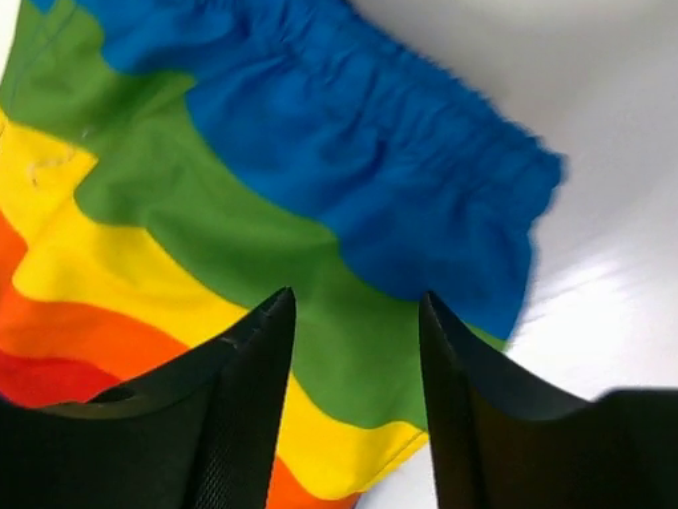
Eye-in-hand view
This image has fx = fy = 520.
Which is more close to camera, point [426, 451] or point [208, 44]?
Answer: point [208, 44]
Which is more close to camera, point [664, 355] or point [368, 166]?
Answer: point [368, 166]
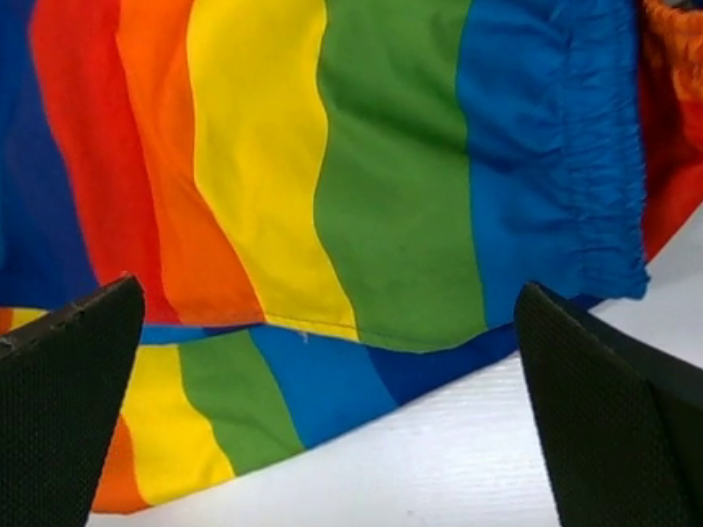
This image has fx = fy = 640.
Which is more close to camera, point [550, 23] or point [227, 23]?
Answer: point [550, 23]
Which is more close to camera, point [400, 23] or point [351, 421]?
Answer: point [400, 23]
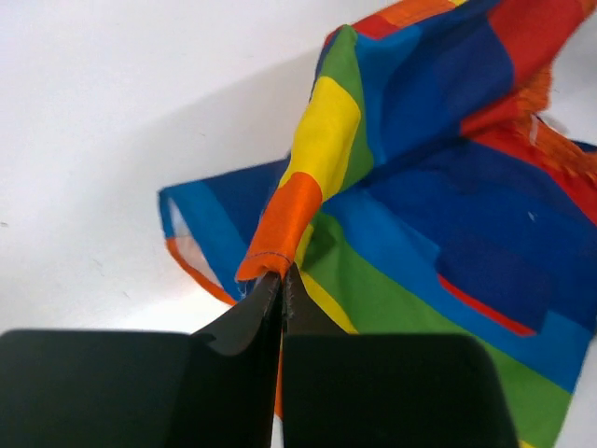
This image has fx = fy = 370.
Which is more close to camera, point [16, 46] or point [70, 289]?
Answer: point [70, 289]
